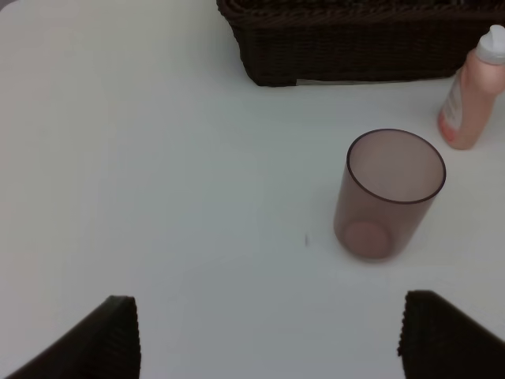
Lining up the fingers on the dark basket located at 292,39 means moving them 33mm right and 30mm up.
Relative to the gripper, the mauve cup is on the right.
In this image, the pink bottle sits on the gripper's right.
